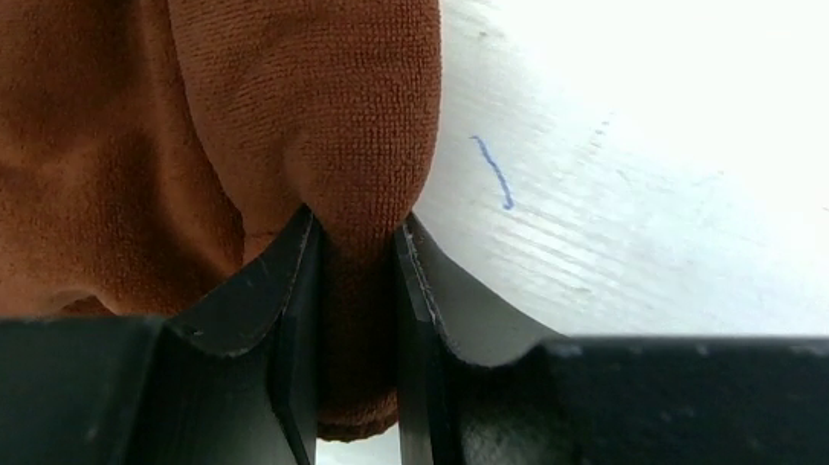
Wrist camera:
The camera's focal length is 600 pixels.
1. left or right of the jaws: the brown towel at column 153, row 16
Should be left.
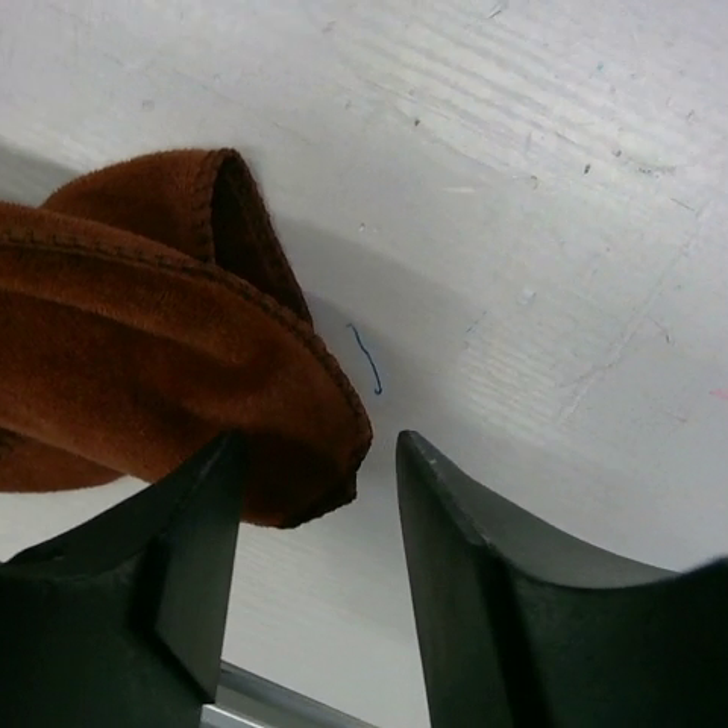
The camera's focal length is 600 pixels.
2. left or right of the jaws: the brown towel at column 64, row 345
Should be left.
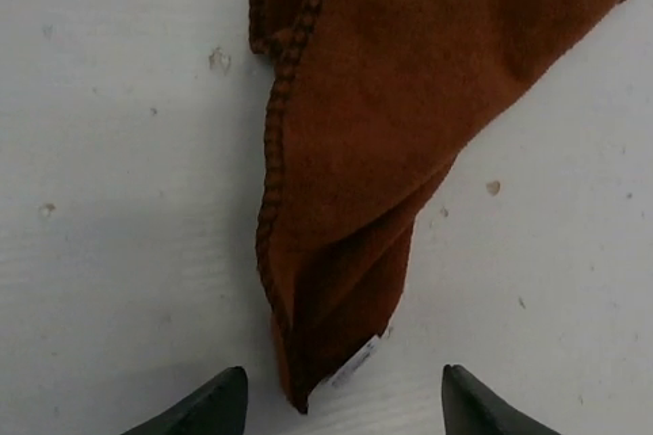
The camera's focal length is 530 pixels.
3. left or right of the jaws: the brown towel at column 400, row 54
Should be right.
